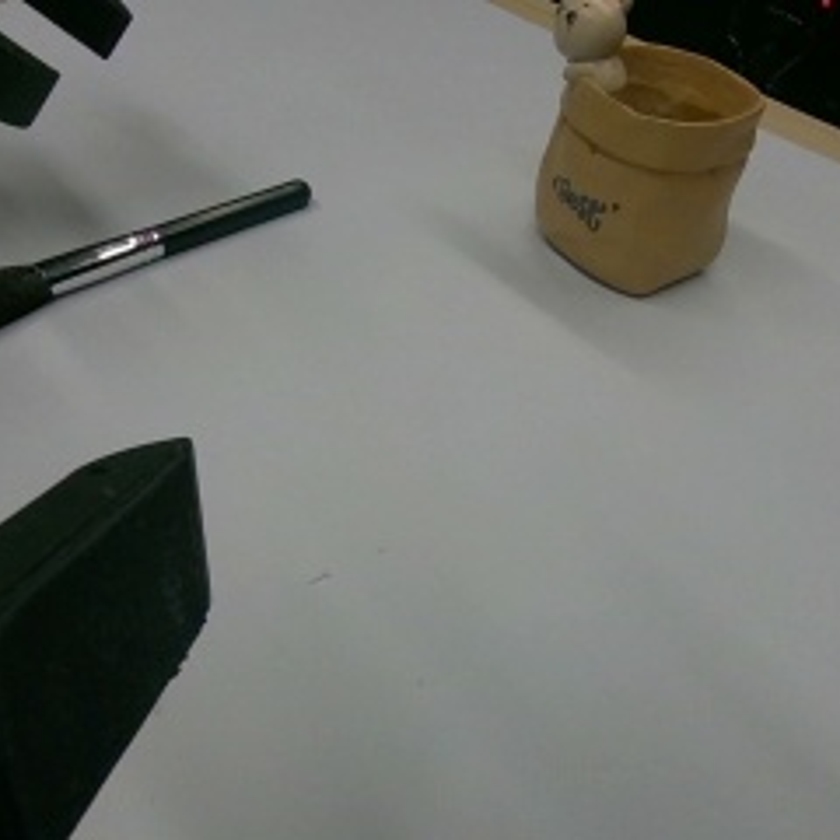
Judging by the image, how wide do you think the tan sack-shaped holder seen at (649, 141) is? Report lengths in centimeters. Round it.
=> I'd put it at 7 cm.
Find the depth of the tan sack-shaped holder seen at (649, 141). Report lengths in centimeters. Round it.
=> It's roughly 27 cm from the lens.
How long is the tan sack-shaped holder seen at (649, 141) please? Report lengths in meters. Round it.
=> 0.10 m end to end.
